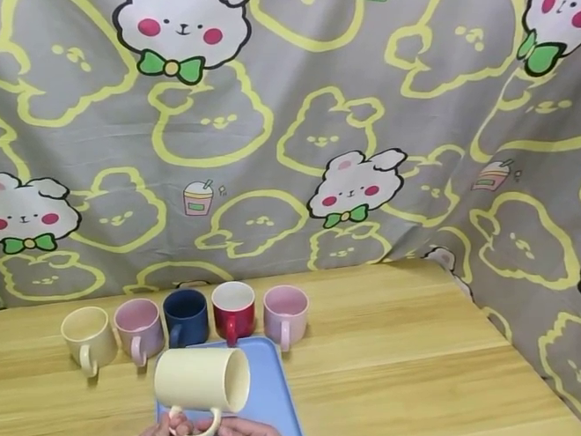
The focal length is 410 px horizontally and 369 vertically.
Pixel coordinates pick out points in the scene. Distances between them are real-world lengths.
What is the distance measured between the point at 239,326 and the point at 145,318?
0.17m

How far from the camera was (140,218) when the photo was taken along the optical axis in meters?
0.73

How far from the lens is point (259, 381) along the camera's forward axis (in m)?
0.70

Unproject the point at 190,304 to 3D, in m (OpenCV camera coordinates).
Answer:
(-0.182, 0.175, 0.735)

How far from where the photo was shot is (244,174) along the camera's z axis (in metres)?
0.73

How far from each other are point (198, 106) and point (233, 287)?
1.182 feet

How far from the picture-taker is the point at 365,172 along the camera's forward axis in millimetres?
832

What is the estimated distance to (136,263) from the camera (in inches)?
31.21

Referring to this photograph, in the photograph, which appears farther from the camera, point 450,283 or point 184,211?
point 450,283

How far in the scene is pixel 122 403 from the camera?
66.1cm

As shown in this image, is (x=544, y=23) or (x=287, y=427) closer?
(x=544, y=23)

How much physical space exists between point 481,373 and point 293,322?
1.067 ft

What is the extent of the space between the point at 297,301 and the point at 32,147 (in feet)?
1.75

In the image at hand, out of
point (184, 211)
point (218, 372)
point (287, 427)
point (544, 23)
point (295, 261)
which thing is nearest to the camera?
point (218, 372)

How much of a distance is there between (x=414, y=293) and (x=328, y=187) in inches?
12.24

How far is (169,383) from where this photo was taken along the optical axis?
479 mm

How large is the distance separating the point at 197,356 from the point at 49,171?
0.41 meters

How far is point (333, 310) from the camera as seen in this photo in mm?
854

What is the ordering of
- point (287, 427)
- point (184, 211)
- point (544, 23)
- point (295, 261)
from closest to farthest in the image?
point (544, 23), point (287, 427), point (184, 211), point (295, 261)

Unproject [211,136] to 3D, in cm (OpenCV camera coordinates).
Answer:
(-13.2, -15.2, 68.1)

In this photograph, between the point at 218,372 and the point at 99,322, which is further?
the point at 99,322

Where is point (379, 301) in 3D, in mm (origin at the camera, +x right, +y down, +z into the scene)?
(175, 188, 883)

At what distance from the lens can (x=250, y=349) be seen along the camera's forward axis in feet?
2.50
